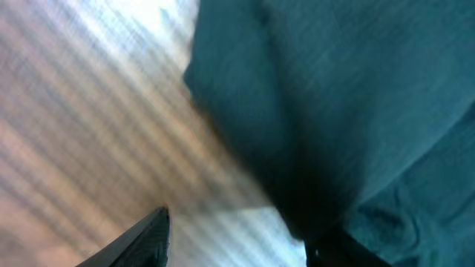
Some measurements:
lateral correction for the garment at column 330, row 81:
right
TCP vertical move in camera frame for the garment at column 330, row 81:
up
range to the garment at column 330, row 81 (meters):
0.09
